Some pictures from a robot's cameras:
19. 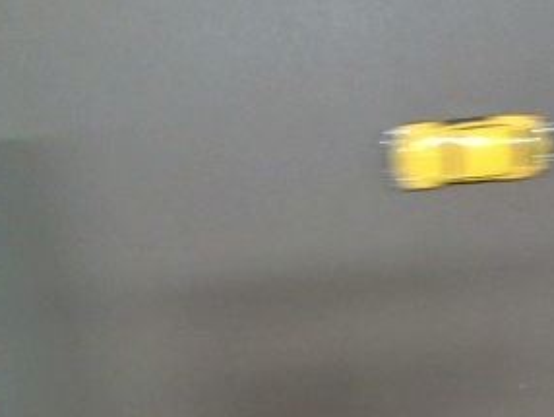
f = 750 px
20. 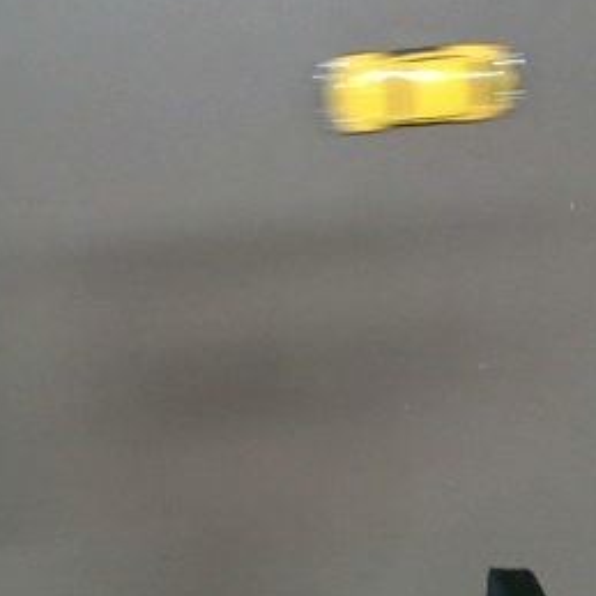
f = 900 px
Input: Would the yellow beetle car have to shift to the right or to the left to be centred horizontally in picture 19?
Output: Left.
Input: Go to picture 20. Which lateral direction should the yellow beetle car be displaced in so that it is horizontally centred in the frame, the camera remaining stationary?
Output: Left.
